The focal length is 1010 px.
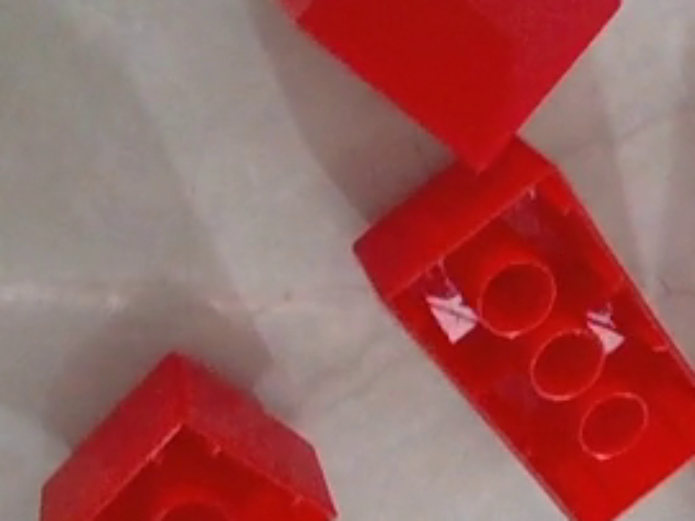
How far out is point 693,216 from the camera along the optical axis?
0.18 metres

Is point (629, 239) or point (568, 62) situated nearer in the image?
point (568, 62)

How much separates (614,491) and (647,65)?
7.2cm

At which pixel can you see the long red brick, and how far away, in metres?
(539, 340), 0.154 metres

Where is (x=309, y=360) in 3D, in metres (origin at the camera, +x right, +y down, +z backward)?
(-0.006, 0.017, -0.173)

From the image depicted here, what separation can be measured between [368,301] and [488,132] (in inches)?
1.98

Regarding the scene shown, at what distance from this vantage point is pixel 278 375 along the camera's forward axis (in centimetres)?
17.2

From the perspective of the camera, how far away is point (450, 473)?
0.19 meters

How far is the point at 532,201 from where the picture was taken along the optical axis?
14.8cm

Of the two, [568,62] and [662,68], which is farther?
[662,68]

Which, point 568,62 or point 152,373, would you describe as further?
point 152,373

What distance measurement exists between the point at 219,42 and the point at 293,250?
0.117 ft

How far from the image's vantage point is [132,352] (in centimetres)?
16.4

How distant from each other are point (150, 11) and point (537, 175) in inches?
2.33

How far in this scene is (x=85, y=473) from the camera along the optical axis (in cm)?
15.4

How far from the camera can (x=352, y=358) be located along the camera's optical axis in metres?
0.17

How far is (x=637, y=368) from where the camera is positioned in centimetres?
16.2

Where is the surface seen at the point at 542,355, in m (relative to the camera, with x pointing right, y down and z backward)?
(0.031, 0.015, -0.159)
